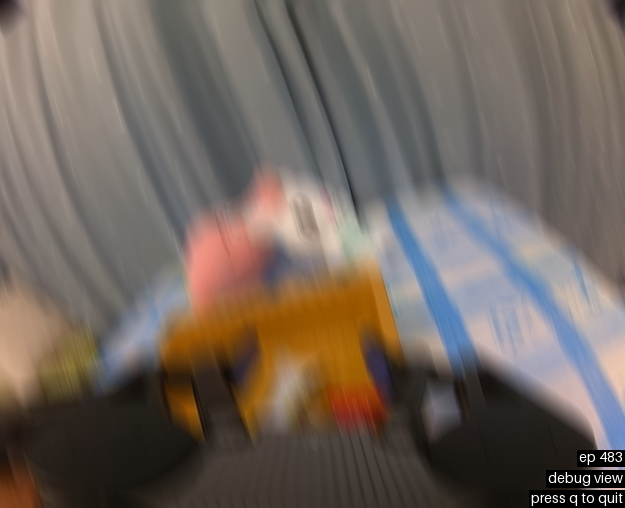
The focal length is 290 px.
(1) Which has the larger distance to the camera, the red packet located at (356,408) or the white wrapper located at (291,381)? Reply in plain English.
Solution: The white wrapper is the more distant one.
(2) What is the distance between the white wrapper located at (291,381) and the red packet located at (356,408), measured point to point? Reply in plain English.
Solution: Somewhere around 7.6 centimetres.
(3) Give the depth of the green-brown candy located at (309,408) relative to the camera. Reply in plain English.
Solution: It's about 23.3 centimetres away.
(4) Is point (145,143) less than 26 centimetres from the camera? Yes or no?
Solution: no
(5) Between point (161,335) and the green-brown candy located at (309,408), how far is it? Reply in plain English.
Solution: Estimated: 35.5 centimetres.
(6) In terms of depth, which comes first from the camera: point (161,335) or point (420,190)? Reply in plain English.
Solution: Point (161,335) is in front.
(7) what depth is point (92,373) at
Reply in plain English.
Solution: Estimated at 70.0 centimetres.
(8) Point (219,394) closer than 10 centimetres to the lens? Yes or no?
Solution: yes
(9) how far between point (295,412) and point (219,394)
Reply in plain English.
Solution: About 19.4 centimetres, straight-line.
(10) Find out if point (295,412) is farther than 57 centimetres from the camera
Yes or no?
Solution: no
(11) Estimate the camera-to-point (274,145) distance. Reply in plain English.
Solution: That's 52.0 centimetres.
